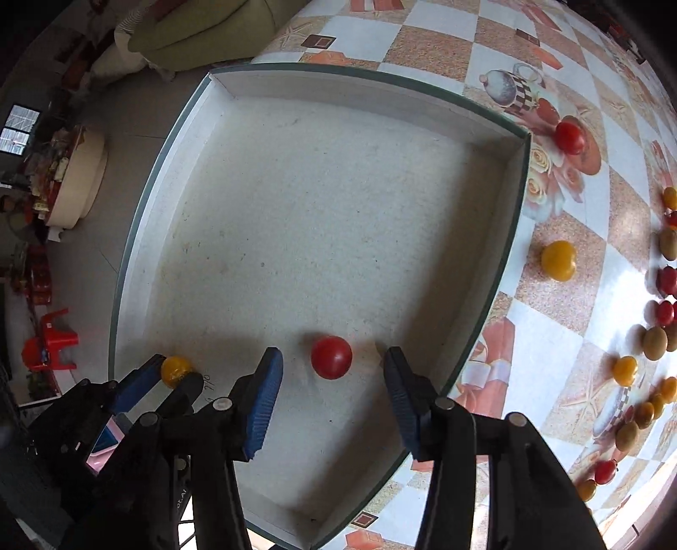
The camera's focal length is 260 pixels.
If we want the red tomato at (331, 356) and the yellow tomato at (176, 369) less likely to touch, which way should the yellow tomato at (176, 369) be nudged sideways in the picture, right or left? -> left
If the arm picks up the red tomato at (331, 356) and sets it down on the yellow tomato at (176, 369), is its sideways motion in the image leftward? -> yes
